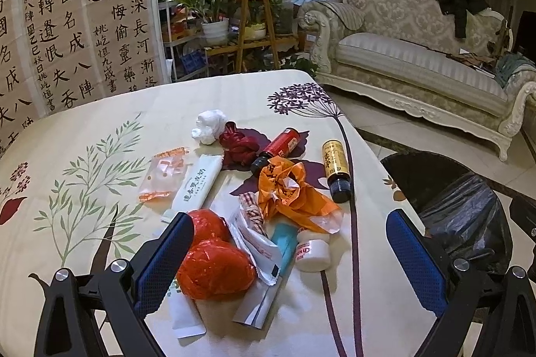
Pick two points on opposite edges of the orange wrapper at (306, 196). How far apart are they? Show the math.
Physical size ≈ 6.6 cm
Edge pixels: (258, 184), (335, 204)
Size in the image = √((335 - 258)² + (204 - 184)²) = 80 px
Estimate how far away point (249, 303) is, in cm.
13.8
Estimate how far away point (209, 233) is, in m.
0.163
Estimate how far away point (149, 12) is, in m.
0.807
